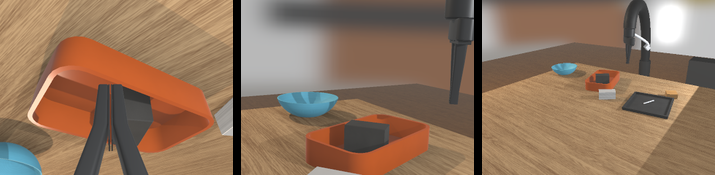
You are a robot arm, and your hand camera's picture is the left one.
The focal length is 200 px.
Q1. I need the actual distance from the block at pixel 137,113 to the tray at pixel 111,65, not the on-screen one. Roughly is fine. Tell me briefly.
A1. About 3 inches apart.

Q2. How far does the camera sit from the spot at 99,30? Roughly is fine. Tell me briefly.
A2. I'd say 9 inches.

Q3. Find the distance between the bowl at pixel 1,166 and the spot at 99,30. Roughly is fine. Tell me briefly.
A3. I get 19 inches.

Q4. Would the bowl at pixel 1,166 be more than 36 inches from the camera in this shot?
A4. No

